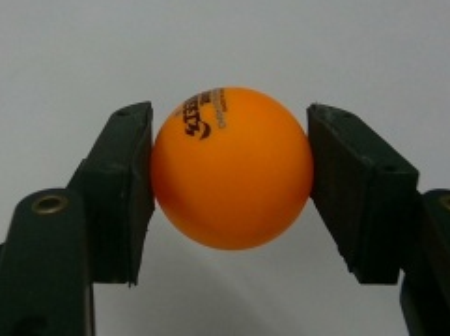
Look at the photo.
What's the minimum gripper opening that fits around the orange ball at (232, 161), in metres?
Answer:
It's about 0.035 metres across.
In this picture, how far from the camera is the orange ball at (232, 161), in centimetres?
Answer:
The camera is 8.1 centimetres from the orange ball at (232, 161).
